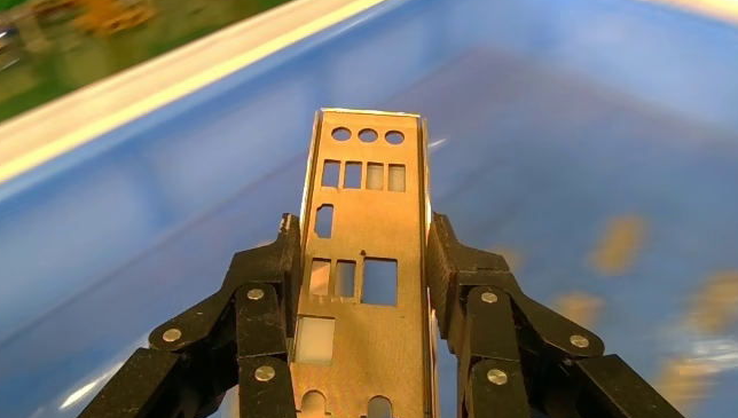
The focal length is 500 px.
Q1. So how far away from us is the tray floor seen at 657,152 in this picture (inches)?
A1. 14.3 inches

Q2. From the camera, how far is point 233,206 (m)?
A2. 0.324 metres

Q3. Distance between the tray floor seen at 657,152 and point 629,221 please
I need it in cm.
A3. 7.9 centimetres

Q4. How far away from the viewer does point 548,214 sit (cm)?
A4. 32.2 centimetres

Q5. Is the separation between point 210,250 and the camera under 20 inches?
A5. yep

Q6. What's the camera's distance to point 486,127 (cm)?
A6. 38.8 centimetres

